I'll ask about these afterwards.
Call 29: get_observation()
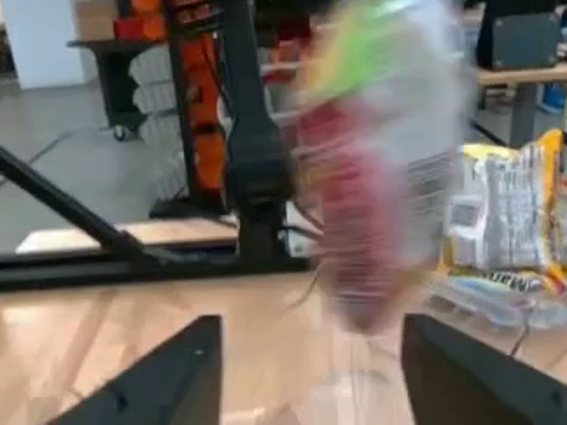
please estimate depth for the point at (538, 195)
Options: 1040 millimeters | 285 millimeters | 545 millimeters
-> 545 millimeters
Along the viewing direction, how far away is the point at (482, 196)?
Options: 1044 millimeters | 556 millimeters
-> 556 millimeters
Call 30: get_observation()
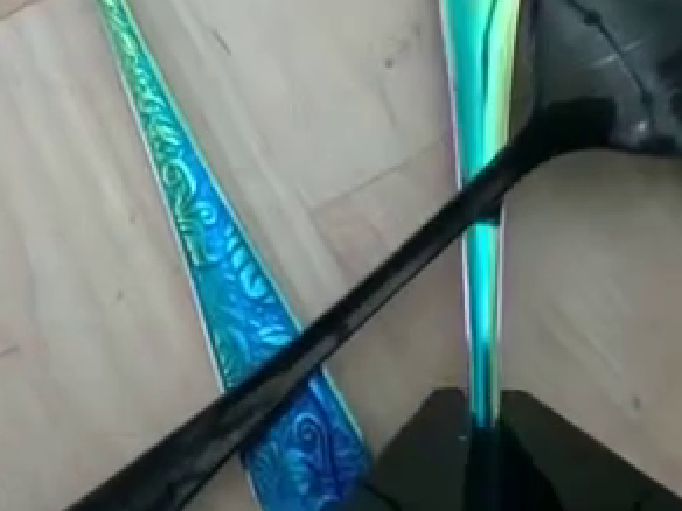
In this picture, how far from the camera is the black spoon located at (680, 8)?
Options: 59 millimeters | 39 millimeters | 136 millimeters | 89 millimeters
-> 89 millimeters
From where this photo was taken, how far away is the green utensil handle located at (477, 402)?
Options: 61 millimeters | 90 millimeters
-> 90 millimeters
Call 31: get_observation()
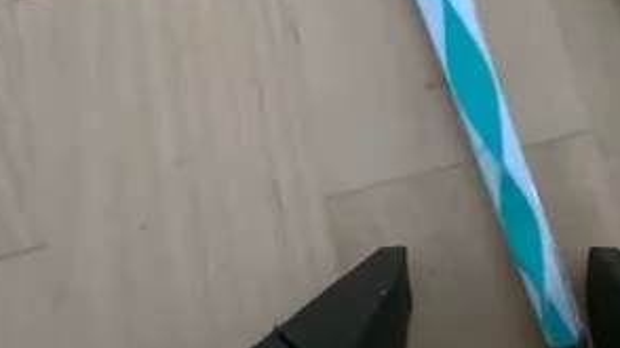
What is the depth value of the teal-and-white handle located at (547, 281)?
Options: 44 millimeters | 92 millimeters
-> 92 millimeters
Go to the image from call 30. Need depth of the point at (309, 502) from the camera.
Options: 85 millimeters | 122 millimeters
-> 85 millimeters
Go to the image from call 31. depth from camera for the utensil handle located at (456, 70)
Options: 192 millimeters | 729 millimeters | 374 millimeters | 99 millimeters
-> 99 millimeters
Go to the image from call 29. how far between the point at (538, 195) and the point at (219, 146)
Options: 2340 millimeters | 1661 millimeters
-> 2340 millimeters
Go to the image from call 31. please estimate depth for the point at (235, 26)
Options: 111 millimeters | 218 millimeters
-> 111 millimeters
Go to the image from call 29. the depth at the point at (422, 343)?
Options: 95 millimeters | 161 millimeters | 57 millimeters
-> 95 millimeters
